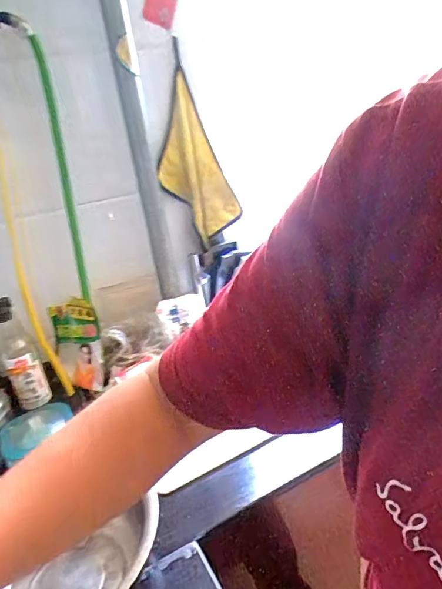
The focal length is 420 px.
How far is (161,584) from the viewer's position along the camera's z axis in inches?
22.03

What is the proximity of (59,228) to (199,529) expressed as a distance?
2.326ft

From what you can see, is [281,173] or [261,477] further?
[281,173]

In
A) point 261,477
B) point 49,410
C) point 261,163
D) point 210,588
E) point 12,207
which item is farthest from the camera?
point 261,163

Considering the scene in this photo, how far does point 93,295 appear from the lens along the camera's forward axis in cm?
101.2

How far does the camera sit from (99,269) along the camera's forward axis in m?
0.96

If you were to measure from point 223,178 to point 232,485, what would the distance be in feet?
2.24

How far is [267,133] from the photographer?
1.03m

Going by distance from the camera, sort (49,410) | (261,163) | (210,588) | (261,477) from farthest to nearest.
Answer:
(261,163)
(49,410)
(261,477)
(210,588)

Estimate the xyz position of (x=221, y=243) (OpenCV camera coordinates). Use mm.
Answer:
(1, -133, 1103)

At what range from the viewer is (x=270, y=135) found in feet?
3.40

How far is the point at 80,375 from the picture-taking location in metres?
0.98

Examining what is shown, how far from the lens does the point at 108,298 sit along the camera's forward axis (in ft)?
3.39

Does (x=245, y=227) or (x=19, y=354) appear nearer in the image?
(x=19, y=354)

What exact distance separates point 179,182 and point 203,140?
0.377ft

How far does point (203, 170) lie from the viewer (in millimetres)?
1002

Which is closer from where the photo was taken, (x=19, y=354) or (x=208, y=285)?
(x=19, y=354)

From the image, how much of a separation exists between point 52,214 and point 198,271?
0.38 m

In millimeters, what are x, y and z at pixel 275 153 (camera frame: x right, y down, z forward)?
(139, -357, 1072)

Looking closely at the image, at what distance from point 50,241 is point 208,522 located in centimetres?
71.0

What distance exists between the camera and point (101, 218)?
1059 millimetres

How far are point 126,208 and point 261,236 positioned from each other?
36.6 centimetres

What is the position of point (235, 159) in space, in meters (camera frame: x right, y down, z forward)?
(0.035, -0.329, 1.027)
